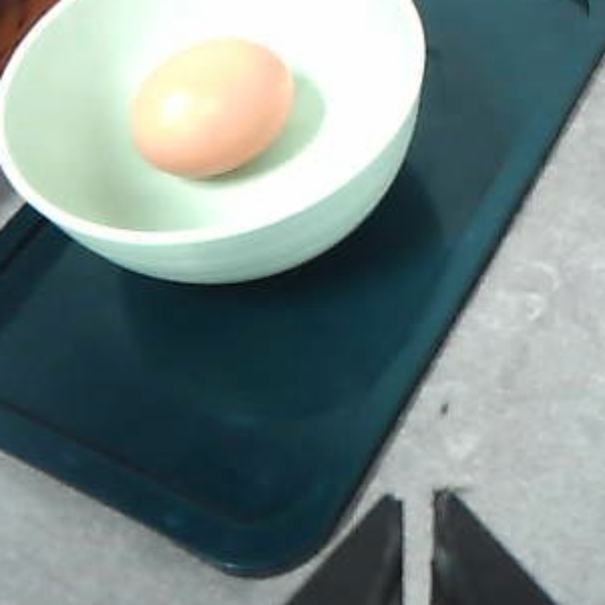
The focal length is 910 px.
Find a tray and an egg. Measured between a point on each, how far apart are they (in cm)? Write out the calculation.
Tray: pixel (226, 417), depth ≈ 28.2 cm
Egg: pixel (212, 107), depth ≈ 29.4 cm
Offset across the image ≈ 9.9 cm
Depth offset = 29.4 - 28.2 = 1.2 cm
Total distance = sqrt(offset across the image^2 + depth offset^2) = sqrt(9.9^2 + 1.2^2) = 10.0 cm
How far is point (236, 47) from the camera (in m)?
0.308
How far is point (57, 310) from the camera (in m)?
0.310
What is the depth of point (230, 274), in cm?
27.0
